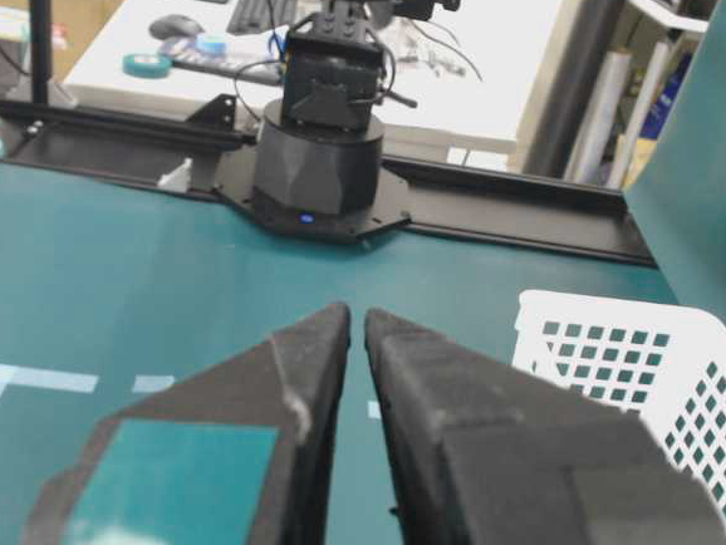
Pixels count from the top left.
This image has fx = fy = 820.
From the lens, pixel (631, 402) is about 22.8 inches away.
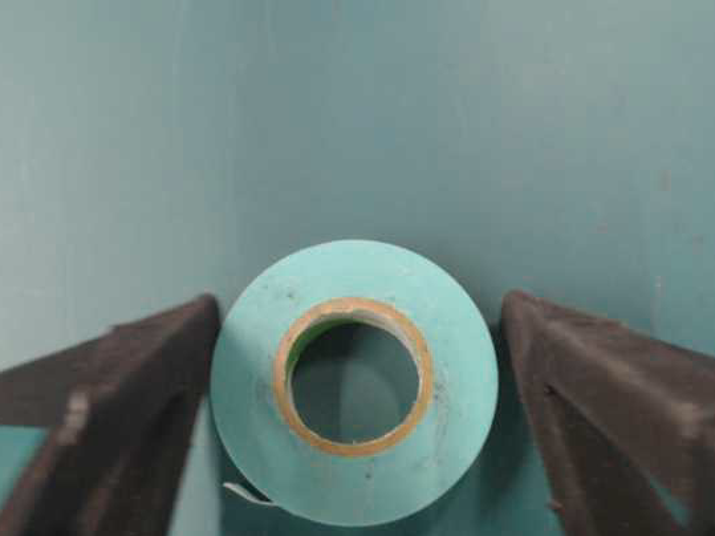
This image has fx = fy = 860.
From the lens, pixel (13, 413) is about 3.7 inches away.
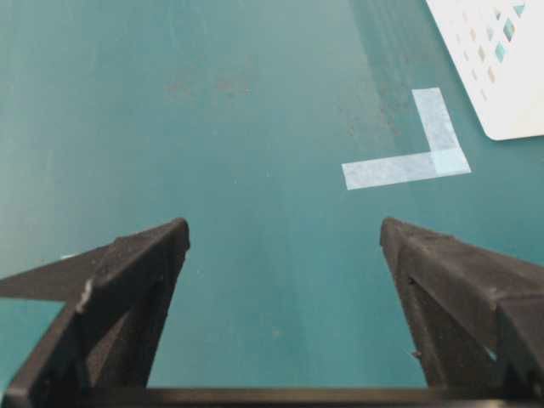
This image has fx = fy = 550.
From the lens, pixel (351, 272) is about 11.2 inches away.
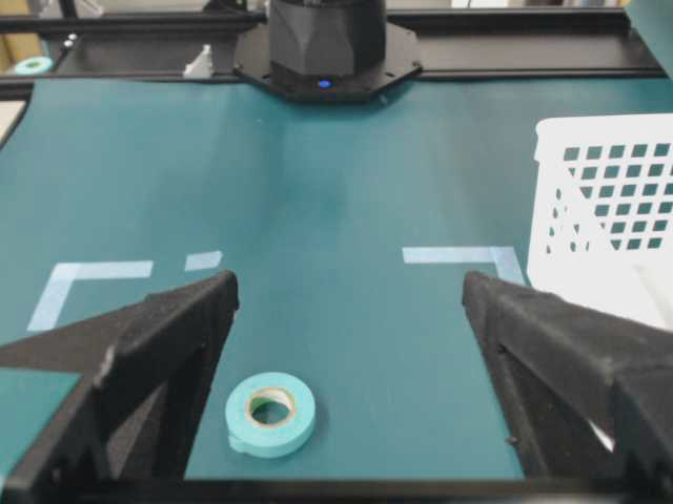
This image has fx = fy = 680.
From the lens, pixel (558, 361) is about 4.1 inches away.
